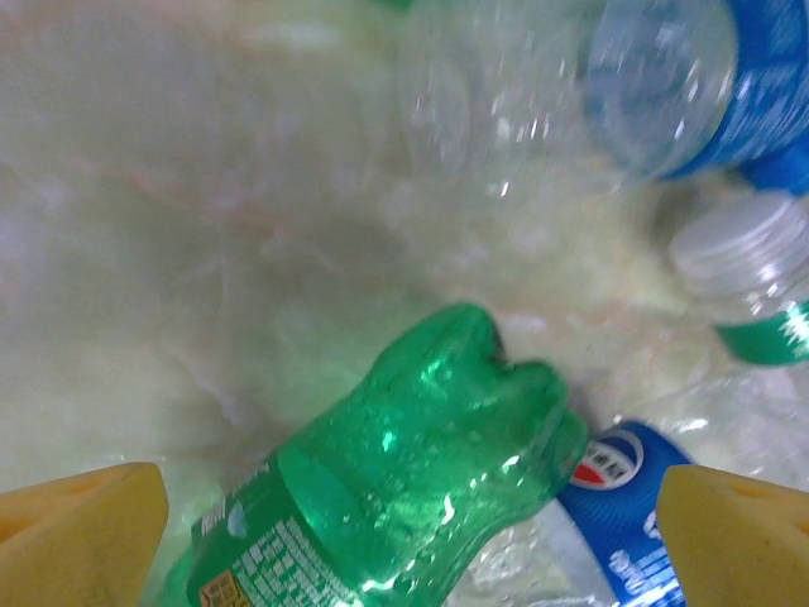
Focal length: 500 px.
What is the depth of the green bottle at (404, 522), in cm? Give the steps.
Real size ≈ 5.6 cm
Edges: (312, 423), (456, 578)
Apparent size = √((456 − 312)² + (578 − 423)²) = 212 px
Depth = focal length × real size ÷ apparent size = 500 × 5.6 ÷ 212 = 13.2 cm
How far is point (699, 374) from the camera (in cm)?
20.3
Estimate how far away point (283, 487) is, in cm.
12.2
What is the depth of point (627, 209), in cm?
18.9
